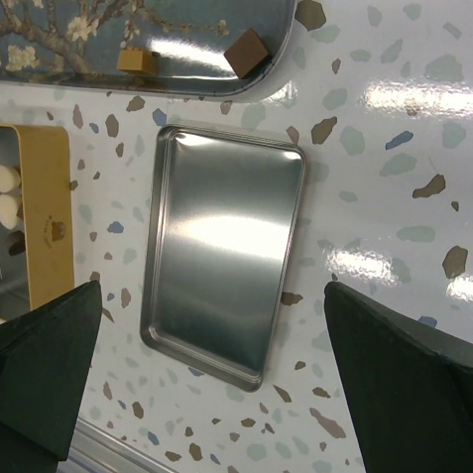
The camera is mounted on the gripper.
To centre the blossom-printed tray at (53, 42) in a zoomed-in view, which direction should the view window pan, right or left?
Left
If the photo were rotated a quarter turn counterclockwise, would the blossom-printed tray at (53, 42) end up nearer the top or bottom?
Bottom
